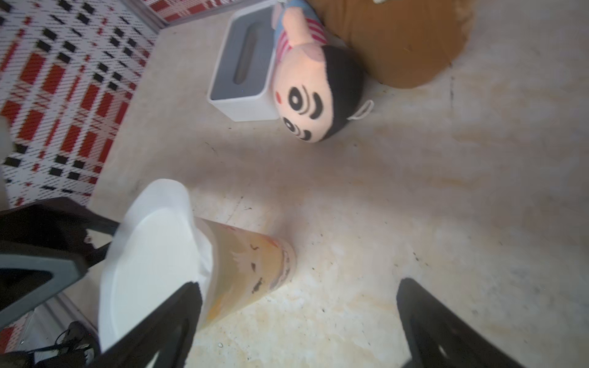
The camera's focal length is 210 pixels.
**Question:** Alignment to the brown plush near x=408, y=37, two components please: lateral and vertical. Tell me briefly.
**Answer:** Approximately 110mm right and 116mm up.

